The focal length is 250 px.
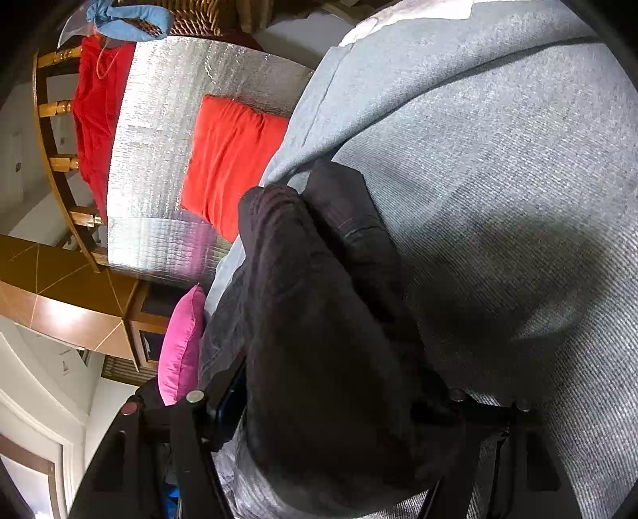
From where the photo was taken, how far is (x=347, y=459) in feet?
0.186

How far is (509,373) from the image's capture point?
0.067 meters

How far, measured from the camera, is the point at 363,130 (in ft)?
0.496

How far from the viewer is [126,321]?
781 mm

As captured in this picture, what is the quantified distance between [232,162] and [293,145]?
30.0 cm

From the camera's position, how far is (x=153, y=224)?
77.6 cm

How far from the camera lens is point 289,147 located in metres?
0.374

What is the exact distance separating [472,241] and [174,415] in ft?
0.416

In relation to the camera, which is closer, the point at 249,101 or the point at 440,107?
the point at 440,107

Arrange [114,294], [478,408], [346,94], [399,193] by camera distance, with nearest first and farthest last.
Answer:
[478,408]
[399,193]
[346,94]
[114,294]

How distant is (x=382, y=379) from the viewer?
7.5cm

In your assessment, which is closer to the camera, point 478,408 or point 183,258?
point 478,408

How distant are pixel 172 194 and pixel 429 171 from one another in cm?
90.9

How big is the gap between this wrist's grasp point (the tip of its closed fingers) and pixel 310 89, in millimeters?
423

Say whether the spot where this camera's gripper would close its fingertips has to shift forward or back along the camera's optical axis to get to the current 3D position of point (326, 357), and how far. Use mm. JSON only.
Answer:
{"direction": "back", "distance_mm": 48}

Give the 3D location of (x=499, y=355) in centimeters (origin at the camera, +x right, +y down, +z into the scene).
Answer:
(6.5, 2.8, 7.1)

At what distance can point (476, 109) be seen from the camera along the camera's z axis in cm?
7.6

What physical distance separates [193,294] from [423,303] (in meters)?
0.792

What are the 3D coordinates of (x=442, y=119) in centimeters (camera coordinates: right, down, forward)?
(6.1, -8.2, 9.4)

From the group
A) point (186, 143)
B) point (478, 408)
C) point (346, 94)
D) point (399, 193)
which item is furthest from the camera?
point (186, 143)

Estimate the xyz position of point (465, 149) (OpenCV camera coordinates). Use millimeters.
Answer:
(63, -59, 85)

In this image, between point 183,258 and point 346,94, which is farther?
point 183,258

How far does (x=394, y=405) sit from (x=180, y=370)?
0.673 m

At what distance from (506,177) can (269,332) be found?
0.109 metres

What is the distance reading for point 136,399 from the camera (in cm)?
71.8

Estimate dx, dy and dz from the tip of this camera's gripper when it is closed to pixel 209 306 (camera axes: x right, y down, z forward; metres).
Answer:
(-0.304, 0.030, 0.479)

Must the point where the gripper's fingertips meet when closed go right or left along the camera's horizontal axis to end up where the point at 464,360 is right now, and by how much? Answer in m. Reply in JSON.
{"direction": "right", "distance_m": 0.056}
